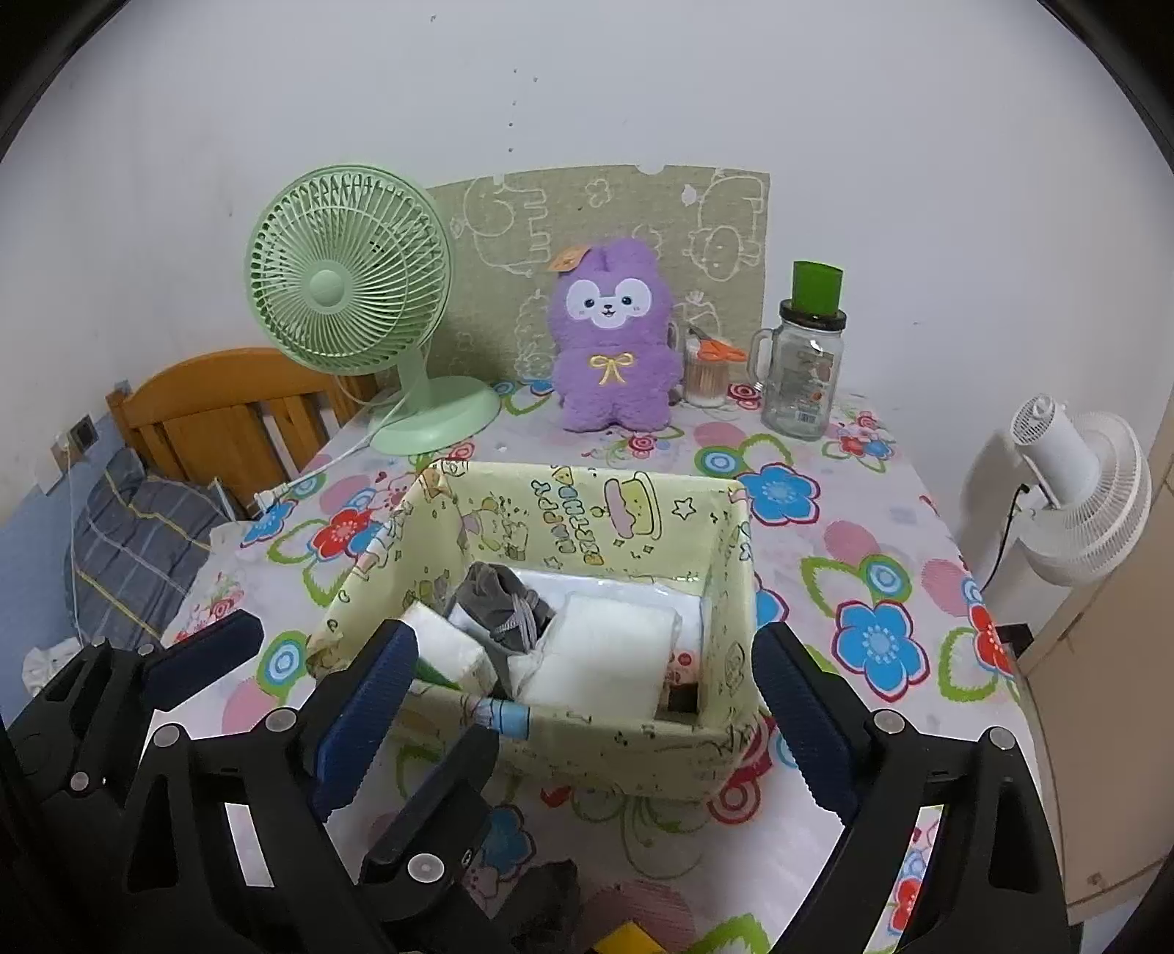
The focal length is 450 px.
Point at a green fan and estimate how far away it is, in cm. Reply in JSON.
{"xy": [348, 271], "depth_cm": 31.5}
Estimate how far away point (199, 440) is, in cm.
73.2
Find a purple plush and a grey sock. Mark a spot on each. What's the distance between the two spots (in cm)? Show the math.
Purple plush: at (613, 344), depth: about 44.6 cm
Grey sock: at (499, 613), depth: about 24.5 cm
Gap across the image: about 23.7 cm
Depth gap = 44.6 - 24.5 = 20.1 cm
Straight-line distance = sqrt(gap across the image^2 + depth gap^2) = sqrt(23.7^2 + 20.1^2) = 31.1 cm
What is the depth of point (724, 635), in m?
0.194
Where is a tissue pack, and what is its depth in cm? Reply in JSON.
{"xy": [447, 649], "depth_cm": 19.6}
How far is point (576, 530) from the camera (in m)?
0.287
